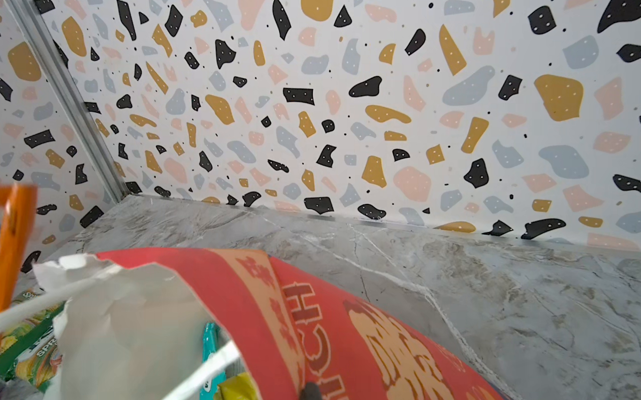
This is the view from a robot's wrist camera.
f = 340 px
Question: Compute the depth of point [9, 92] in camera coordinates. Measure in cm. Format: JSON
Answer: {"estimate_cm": 60.9}

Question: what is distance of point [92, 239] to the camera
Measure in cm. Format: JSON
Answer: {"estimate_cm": 65.2}

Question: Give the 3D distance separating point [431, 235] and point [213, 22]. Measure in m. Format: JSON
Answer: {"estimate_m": 0.461}

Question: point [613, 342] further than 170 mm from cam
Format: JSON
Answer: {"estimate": true}

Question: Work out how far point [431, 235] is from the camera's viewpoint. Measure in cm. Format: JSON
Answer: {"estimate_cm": 53.3}

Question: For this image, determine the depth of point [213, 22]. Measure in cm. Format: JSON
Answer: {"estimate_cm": 52.4}

